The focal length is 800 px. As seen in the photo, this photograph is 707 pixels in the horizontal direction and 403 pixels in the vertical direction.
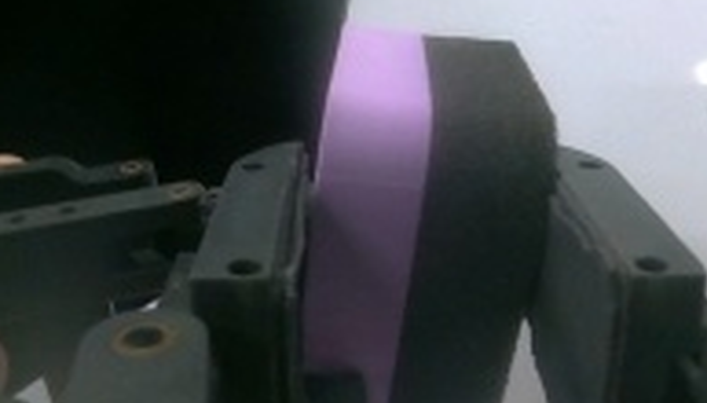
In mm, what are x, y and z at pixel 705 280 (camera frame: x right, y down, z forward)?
(32, 7, 74)

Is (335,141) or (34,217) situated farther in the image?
(34,217)

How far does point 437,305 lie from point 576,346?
16mm

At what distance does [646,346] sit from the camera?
0.248 ft

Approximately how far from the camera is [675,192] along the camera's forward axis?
199 millimetres

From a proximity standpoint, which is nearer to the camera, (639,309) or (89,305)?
(639,309)

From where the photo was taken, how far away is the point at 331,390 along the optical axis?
0.09m

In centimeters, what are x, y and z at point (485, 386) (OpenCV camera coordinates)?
(1.6, 2.2, 9.6)

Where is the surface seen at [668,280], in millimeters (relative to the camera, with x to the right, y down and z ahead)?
(29, 7, 74)

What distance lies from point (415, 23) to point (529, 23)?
0.06m

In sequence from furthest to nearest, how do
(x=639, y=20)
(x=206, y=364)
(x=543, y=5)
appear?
(x=543, y=5) → (x=639, y=20) → (x=206, y=364)

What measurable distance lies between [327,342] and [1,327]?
97 millimetres

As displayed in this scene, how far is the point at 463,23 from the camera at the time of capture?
0.27 m

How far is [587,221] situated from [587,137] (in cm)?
14.5

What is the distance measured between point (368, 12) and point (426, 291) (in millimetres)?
249

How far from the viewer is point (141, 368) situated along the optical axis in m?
0.07

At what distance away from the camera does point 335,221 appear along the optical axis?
89mm

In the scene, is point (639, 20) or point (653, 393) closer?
point (653, 393)

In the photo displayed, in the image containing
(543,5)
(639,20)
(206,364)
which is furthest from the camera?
(543,5)

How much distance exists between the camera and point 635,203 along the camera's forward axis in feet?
0.29

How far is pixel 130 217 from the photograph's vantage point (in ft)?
0.52

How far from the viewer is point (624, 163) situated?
21.2cm
